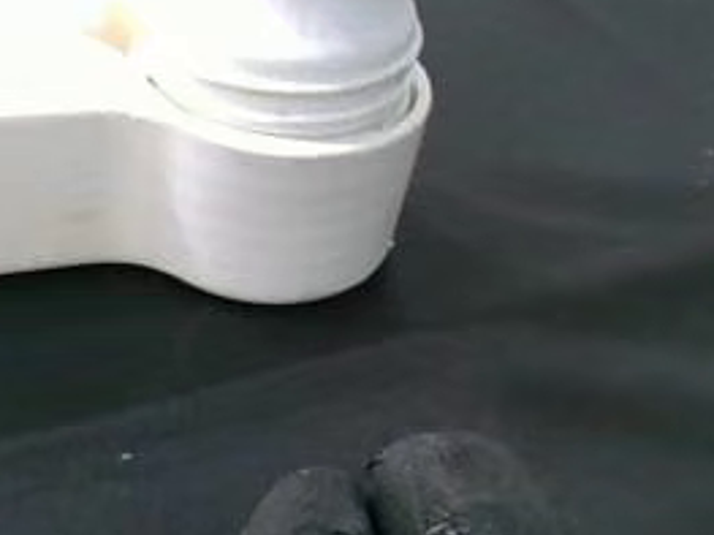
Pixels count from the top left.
### Give the depth of the spot at pixel (658,44) relative to the camera.
34.2 centimeters.

### Can you estimate how far the spot at pixel (435,275) is from the spot at pixel (658,44)?
14.7 centimeters.

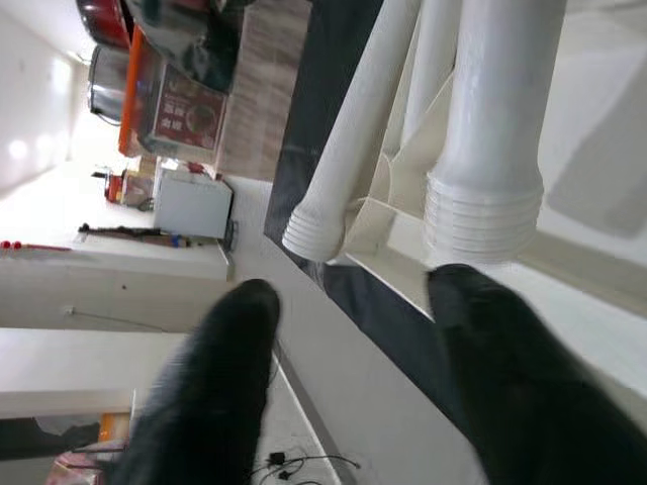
### Give the depth of the spot at pixel (358,132) relative to the camera.
34.6 centimeters.

### Can you estimate how far the spot at pixel (358,132) is from the spot at pixel (453,211)?
19.7 centimeters.

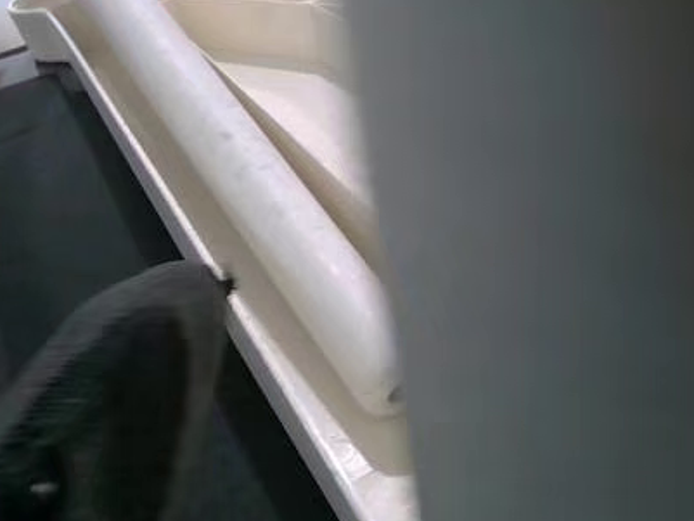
### Give the depth of the spot at pixel (83,497) relative to the camera.
6.9 centimeters.

### Can you estimate how far the spot at pixel (83,497) is from the spot at pixel (457,295)?
4.3 centimeters.

